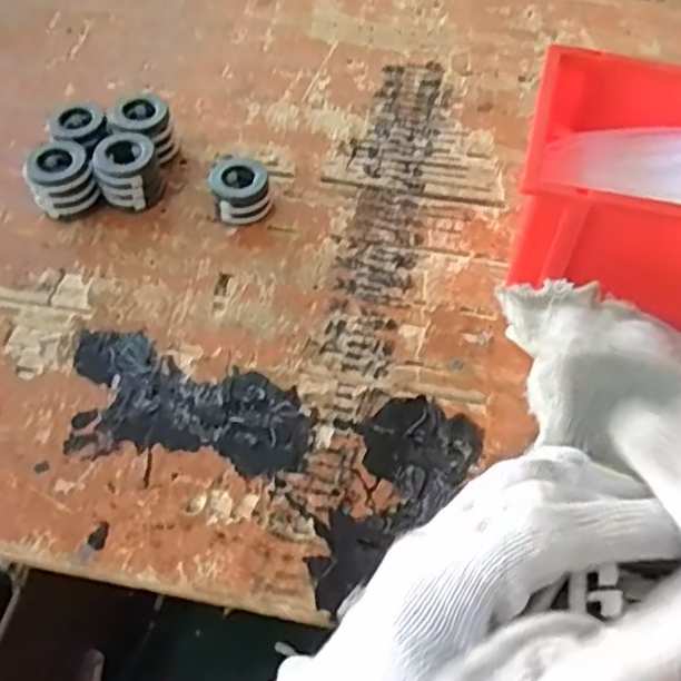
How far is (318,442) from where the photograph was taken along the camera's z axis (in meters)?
0.450

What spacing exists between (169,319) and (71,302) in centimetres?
7.8

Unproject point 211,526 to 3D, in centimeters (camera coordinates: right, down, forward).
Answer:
(-7.7, 11.2, 42.2)

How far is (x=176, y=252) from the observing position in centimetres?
54.3

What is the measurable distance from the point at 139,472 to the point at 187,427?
0.041 metres

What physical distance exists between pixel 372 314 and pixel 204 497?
17.6cm

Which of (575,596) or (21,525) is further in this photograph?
(21,525)

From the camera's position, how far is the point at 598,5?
74.5cm

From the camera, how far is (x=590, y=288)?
1.391 ft

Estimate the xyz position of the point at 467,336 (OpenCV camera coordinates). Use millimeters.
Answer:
(90, -3, 497)

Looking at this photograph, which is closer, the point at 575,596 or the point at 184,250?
the point at 575,596

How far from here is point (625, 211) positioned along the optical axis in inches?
16.62

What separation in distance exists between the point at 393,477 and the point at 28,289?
1.006ft

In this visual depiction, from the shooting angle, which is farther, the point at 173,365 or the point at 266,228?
the point at 266,228

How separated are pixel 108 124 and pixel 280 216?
159 mm

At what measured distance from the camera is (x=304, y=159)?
1.990 feet

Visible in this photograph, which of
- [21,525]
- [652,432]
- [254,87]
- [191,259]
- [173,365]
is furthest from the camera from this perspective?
[254,87]

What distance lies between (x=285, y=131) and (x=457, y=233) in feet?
0.618

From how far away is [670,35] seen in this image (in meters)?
0.721

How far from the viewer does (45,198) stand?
1.768 feet

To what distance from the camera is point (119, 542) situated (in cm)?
41.8

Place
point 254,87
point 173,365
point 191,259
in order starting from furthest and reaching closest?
point 254,87 > point 191,259 > point 173,365

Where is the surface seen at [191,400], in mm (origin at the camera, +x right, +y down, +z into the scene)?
(-100, 40, 469)
